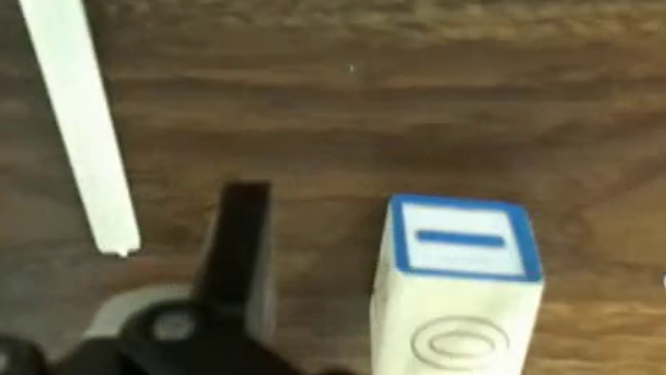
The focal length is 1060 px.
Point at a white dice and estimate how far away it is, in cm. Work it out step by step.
Location: (456, 293)
Edges: (373, 292), (538, 307)
Span in the image = sqrt((538 - 373)^2 + (307 - 292)^2) = 166 px
Physical span: about 3.3 cm
Depth = focal length * physical span / span in the image = 1060 * 3.3 / 166 = 21.1 cm
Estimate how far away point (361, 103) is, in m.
0.213
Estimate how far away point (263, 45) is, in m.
0.205
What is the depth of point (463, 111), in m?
0.215
